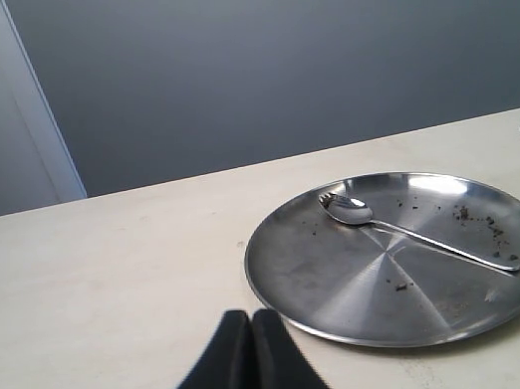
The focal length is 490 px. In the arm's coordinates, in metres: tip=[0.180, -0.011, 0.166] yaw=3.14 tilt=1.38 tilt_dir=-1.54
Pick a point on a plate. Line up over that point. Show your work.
Plate: pixel (346, 290)
Spot straight below the gripper: below the picture
Gap right in the picture ≈ 0.054 m
Gap up in the picture ≈ 0.251 m
Picture right, in the arm's axes = (cos(yaw), sin(yaw)) = (cos(3.14), sin(3.14)) = (-1.000, 0.002)
Picture up, in the arm's axes = (-sin(yaw), cos(yaw)) = (-0.002, -1.000)
Move = gap right × picture right + gap up × picture up = 0.054 × (-1.000, 0.002) + 0.251 × (-0.002, -1.000) = (-0.055, -0.251) m
New position = tip + move = (0.180, -0.011) + (-0.055, -0.251) = (0.125, -0.262) m
Length of the move = √((-0.055)² + (-0.251)²) = 0.257 m
Lined up before the move (within 0.02 m)? 0.257 ≥ 0.02, so no
